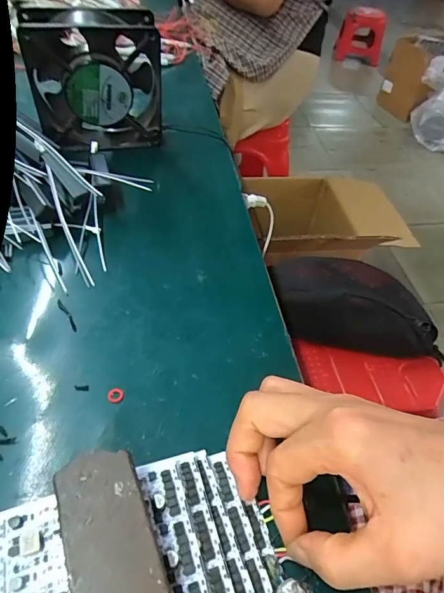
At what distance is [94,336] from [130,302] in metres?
0.037

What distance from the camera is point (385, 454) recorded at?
0.171 meters

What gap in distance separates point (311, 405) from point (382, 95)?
2713 mm

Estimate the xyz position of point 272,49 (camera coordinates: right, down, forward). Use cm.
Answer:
(10.6, -51.9, 87.5)

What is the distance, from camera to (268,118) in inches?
39.70

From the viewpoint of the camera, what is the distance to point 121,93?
0.394 metres

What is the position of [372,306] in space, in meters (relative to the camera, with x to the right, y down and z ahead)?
(0.203, 0.014, 0.555)

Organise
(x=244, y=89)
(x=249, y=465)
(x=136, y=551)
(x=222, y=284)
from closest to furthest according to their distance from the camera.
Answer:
(x=136, y=551) → (x=249, y=465) → (x=222, y=284) → (x=244, y=89)

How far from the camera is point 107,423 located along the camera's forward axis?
0.249m

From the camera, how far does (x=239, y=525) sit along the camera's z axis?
208 mm

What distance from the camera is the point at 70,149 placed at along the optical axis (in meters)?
0.420

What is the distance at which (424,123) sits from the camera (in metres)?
2.149

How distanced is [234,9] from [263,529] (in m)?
0.945

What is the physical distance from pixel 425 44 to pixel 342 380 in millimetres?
2334

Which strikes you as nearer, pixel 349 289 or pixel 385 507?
pixel 385 507

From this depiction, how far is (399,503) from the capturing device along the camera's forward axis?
16.8 cm

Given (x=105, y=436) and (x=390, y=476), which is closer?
(x=390, y=476)

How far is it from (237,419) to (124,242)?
19.9 centimetres

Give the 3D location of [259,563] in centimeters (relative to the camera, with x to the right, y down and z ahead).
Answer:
(1.8, 13.1, 19.9)

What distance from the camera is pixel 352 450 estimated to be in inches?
6.80

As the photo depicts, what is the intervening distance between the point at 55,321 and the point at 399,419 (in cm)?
22.8

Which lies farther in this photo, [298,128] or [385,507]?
[298,128]

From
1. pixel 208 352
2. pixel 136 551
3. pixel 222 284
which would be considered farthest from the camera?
pixel 222 284
